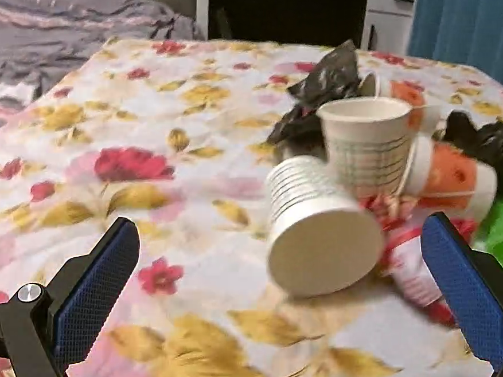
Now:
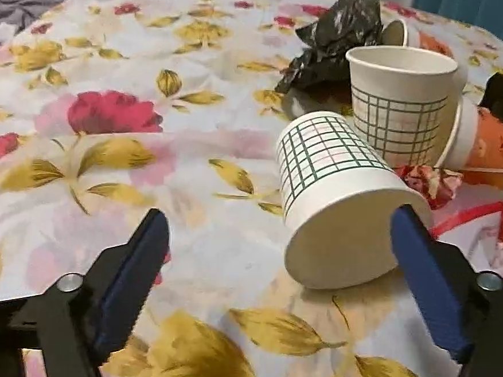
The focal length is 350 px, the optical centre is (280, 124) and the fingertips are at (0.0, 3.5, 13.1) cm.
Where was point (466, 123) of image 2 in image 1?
[420, 157]
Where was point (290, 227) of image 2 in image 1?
[268, 245]
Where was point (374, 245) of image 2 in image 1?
[341, 259]
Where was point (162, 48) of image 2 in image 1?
[171, 110]
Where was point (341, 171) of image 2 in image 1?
[306, 200]
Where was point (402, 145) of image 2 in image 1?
[367, 179]
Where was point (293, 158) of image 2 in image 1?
[274, 194]
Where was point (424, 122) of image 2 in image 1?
[384, 159]
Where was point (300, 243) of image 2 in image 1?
[276, 257]
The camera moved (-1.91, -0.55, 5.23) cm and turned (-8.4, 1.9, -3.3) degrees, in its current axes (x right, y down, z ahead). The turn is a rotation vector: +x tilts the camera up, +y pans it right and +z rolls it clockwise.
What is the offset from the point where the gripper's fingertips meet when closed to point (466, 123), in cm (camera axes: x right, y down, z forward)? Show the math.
In image 1: (420, 157)
Lens distortion: too large to triangulate
Estimated depth: about 18.7 cm
Right of the camera: about 11.0 cm
Down from the camera: about 0.0 cm
Offset = (right, down, depth) - fingertips = (11.0, 0.0, 18.7) - (0.0, 3.5, 13.1) = (11.0, -3.5, 5.6) cm
Is that point where the fingertips would close? no
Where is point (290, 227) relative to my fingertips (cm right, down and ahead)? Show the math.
In image 1: (268, 245)
Lens distortion: small
Corrected for the turn = (268, 245) rotated by (8.4, -1.9, 3.3) degrees = (252, 189)
Shift in x = 252 - 290 = -38 px
Pixels from centre = 252 - 280 = -28 px
Depth = (focal length * move right - pixels from centre * move ahead) / shift = (350 * (-1.91) - (-28) * 5.23) / (-38) = (-668.5 - (-146.44)) / (-38) = -522.06 / (-38) = 13.7 cm
Right of the camera: about 0.4 cm
Down from the camera: about 4.2 cm
Offset = (right, down, depth) - fingertips = (0.4, 4.2, 13.7) - (0.0, 3.5, 13.1) = (0.4, 0.7, 0.6) cm
Is that point where the fingertips would close? yes
